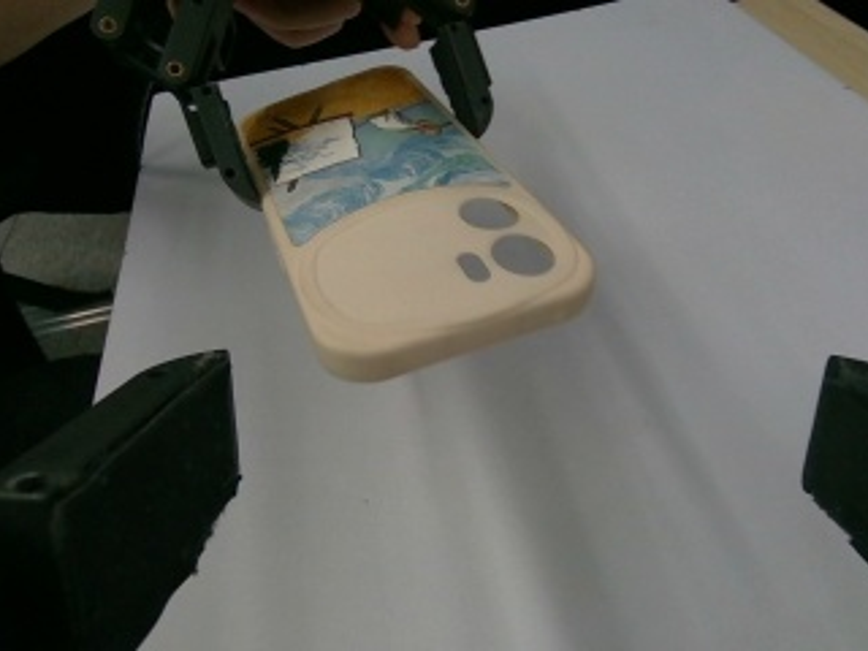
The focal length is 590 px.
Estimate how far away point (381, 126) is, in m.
0.216
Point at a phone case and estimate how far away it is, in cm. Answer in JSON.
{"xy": [435, 264], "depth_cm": 15.8}
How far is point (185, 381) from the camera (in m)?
0.076
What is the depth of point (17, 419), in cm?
38.5
